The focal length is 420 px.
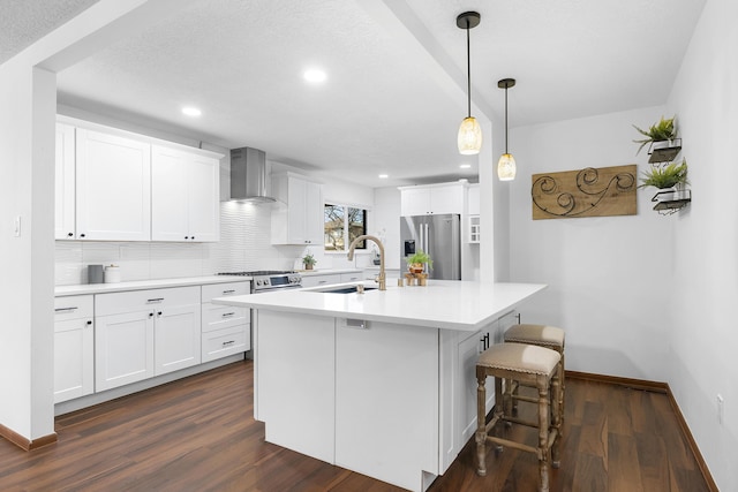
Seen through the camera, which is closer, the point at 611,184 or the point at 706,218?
the point at 706,218

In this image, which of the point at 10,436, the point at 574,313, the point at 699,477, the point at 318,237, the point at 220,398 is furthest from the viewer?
the point at 318,237

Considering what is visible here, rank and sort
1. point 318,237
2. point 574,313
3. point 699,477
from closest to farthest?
1. point 699,477
2. point 574,313
3. point 318,237

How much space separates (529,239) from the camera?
4.13 metres

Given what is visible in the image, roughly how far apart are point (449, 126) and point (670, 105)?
71.7 inches

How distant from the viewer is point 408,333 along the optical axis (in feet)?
6.57

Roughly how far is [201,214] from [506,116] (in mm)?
3166

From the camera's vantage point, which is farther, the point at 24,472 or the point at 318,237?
the point at 318,237

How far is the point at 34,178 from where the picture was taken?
8.09 feet

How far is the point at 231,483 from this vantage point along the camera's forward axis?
2051 millimetres

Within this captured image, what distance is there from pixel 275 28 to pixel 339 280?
416 cm

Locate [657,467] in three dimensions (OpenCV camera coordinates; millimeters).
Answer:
(1537, 1178, 2227)

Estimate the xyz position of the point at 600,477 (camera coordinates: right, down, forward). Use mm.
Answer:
(1165, 1168, 2109)

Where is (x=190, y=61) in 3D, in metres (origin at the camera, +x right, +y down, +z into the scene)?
(-1.17, -1.22, 2.76)

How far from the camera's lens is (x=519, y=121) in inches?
158

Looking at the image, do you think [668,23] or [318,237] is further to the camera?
[318,237]

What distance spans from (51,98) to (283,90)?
1481mm

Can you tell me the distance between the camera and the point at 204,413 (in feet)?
9.81

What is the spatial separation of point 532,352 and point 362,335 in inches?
35.2

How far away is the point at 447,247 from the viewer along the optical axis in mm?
6426

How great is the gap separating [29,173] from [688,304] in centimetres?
413

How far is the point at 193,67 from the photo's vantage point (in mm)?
2836

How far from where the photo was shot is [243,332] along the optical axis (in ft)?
14.6
